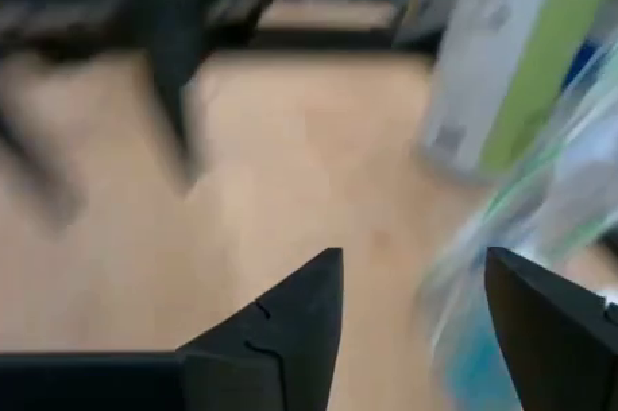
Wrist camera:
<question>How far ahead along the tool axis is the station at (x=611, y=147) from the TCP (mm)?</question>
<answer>114 mm</answer>
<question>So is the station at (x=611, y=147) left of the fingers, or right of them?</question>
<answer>right</answer>
